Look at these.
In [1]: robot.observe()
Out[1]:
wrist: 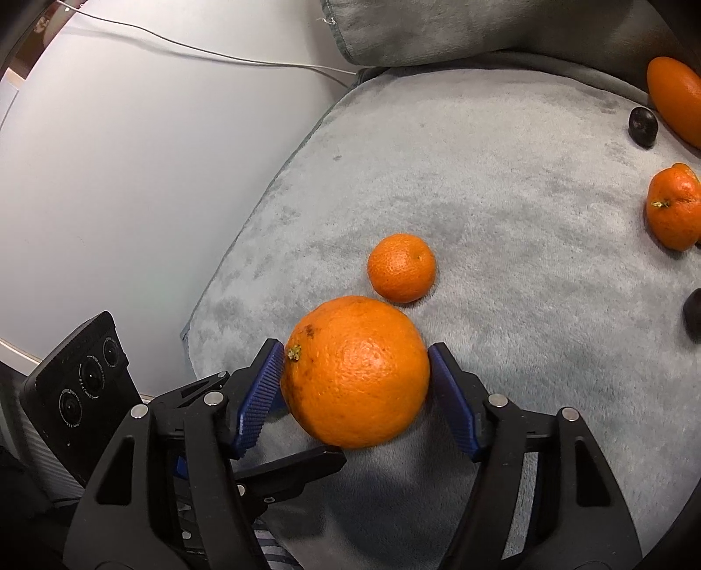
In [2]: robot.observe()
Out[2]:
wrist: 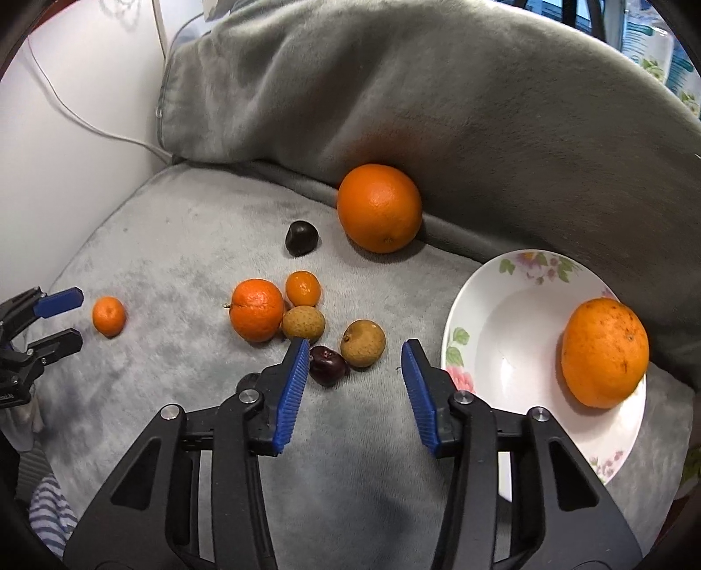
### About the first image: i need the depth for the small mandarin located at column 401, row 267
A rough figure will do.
13 cm

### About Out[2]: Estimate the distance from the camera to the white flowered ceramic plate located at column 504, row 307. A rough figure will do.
16 cm

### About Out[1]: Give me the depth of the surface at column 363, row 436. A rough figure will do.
9 cm

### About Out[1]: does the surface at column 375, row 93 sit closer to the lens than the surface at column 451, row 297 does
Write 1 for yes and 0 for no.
0

